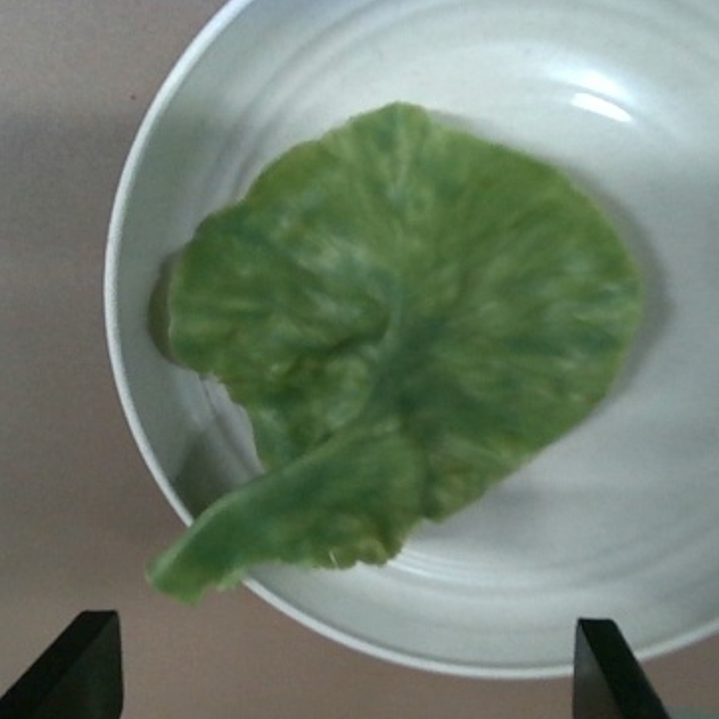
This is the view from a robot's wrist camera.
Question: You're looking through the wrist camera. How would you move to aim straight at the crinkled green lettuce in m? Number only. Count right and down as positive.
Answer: [0.015, -0.074]

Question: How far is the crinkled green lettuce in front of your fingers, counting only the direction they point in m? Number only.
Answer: 0.038

